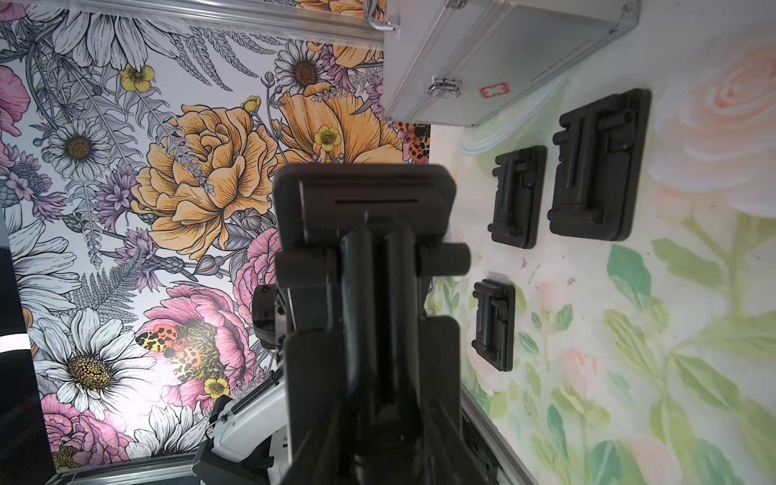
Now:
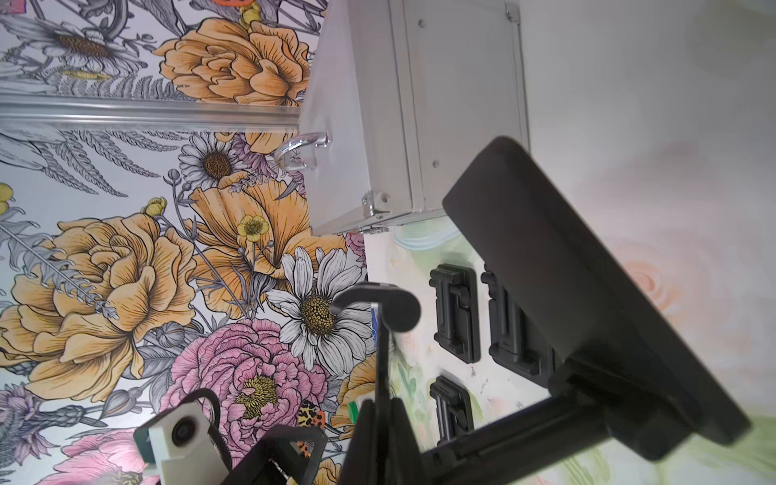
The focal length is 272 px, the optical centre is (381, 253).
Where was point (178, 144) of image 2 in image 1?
[276, 49]
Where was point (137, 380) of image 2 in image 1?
[222, 251]
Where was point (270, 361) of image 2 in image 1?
hidden
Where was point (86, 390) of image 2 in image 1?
[186, 248]
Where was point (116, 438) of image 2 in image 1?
[202, 293]
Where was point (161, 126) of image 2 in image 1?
[264, 30]
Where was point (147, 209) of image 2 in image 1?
[245, 105]
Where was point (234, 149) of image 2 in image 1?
[321, 60]
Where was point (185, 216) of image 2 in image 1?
[273, 117]
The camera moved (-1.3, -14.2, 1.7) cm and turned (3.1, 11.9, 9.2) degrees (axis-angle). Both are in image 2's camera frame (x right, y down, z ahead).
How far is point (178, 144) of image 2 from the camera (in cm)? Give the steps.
Match in image 1: (276, 49)
Lens distortion: small, but non-square pixels can throw off triangulation
Depth by eye ≈ 55.9 cm
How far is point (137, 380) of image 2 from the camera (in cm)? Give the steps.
Match in image 1: (222, 251)
Lens distortion: small, but non-square pixels can throw off triangulation
Depth by eye ≈ 55.9 cm
